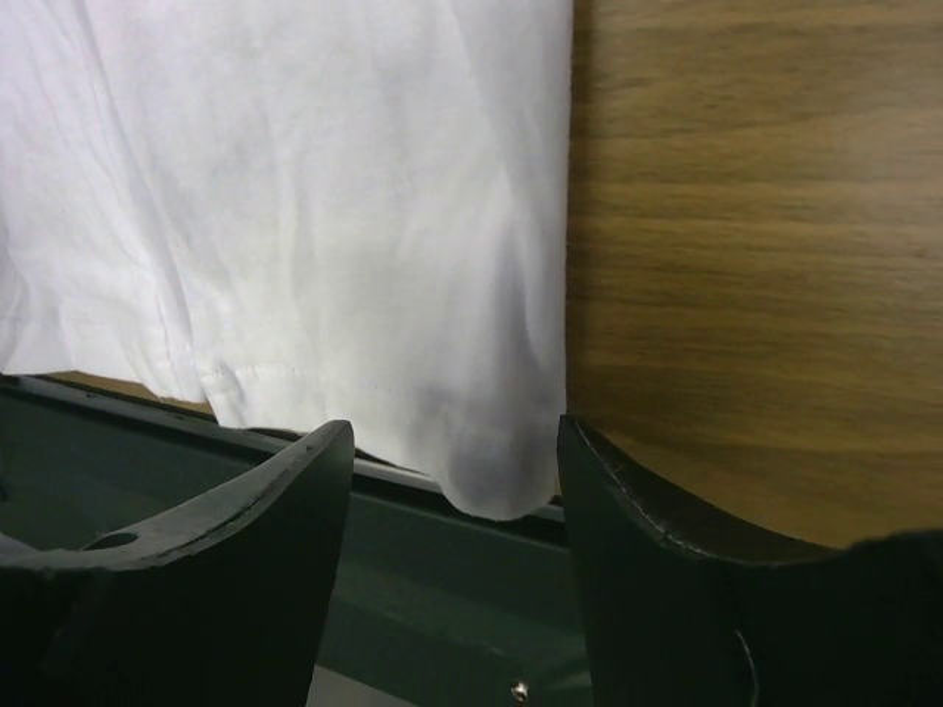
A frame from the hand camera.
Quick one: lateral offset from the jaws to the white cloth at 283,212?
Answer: 46 millimetres left
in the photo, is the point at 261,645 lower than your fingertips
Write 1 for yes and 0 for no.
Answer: 1
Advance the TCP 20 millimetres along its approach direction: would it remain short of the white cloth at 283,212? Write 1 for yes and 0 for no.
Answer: 1
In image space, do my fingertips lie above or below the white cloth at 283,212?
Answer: below
